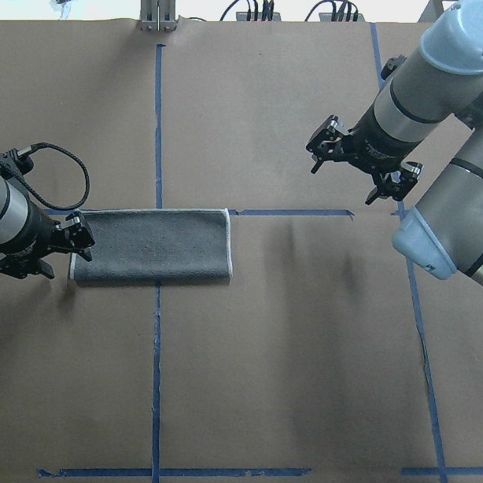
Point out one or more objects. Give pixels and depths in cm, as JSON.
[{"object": "aluminium frame post", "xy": [157, 12], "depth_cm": 99.0}]
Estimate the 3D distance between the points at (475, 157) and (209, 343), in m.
0.425
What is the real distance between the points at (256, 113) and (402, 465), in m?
0.612
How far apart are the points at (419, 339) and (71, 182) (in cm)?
60.3
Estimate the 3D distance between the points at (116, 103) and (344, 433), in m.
0.660
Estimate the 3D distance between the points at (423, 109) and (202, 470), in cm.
52.8
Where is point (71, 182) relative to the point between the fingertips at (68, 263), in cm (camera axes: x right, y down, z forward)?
-1.2, -13.9, 8.5
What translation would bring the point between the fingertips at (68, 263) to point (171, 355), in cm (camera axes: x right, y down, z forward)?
15.5, 13.6, -1.7
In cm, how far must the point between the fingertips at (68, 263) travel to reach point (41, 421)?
23.3
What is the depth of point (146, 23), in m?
1.007
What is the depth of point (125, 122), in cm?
96.5
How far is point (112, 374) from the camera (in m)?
0.804
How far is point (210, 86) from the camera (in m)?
0.984
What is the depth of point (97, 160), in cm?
93.4
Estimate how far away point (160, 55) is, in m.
1.018
